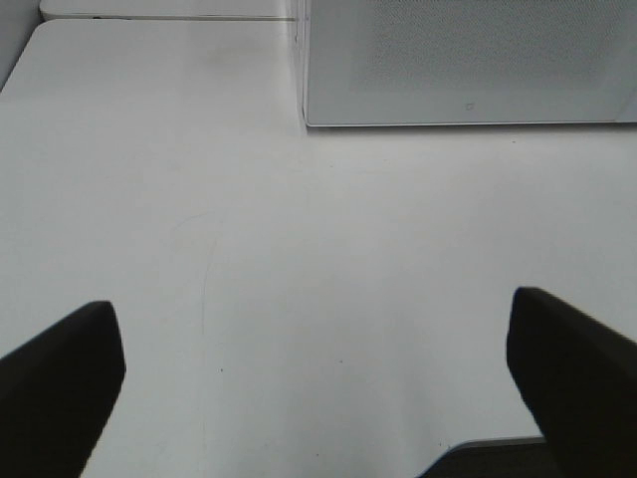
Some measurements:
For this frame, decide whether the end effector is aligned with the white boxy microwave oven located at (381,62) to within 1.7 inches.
Nope.
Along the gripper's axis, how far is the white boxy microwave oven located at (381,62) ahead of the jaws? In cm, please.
38.7
